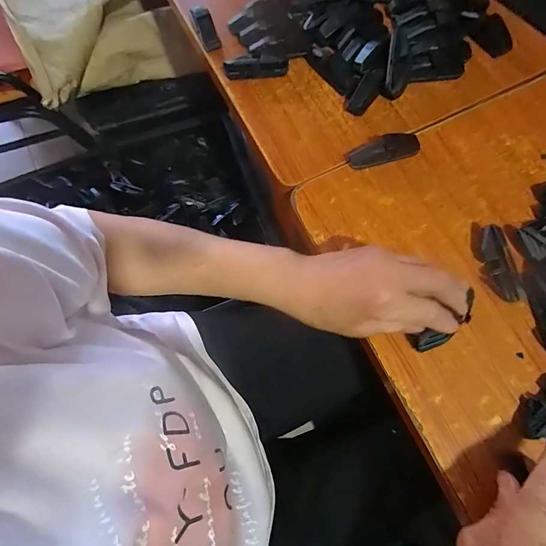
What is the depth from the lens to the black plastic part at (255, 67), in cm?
40.8
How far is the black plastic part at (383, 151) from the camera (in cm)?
36.7
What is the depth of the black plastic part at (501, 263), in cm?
32.7
